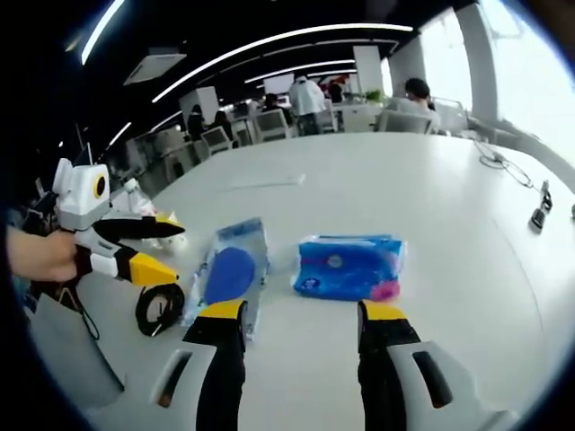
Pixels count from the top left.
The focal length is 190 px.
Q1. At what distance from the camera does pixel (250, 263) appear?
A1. about 27.2 cm

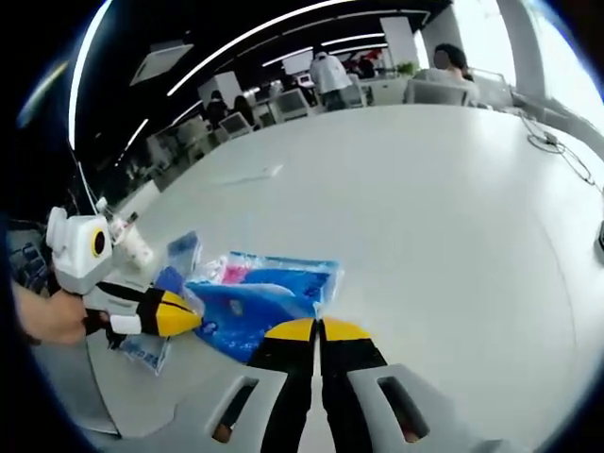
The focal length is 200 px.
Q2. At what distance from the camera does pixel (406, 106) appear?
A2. about 63.6 cm

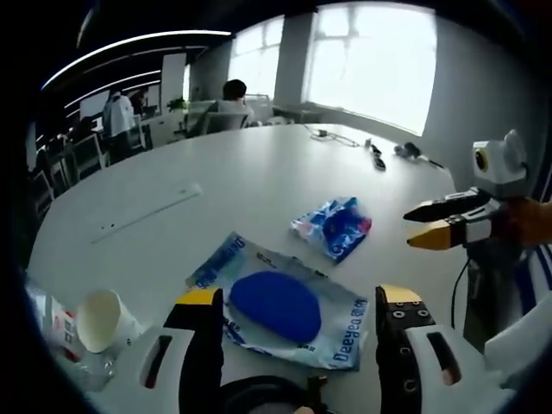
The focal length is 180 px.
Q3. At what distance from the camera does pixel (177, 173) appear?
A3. about 45.5 cm

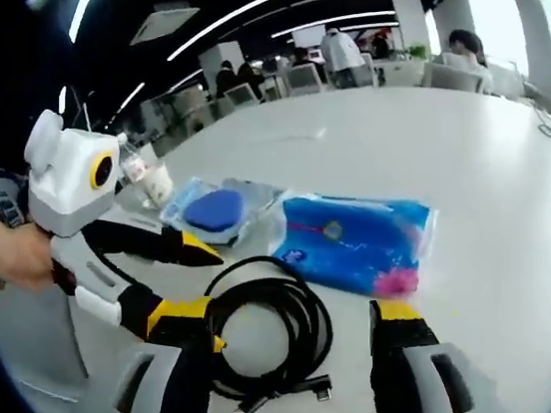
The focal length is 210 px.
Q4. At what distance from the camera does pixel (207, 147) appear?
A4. about 67.4 cm

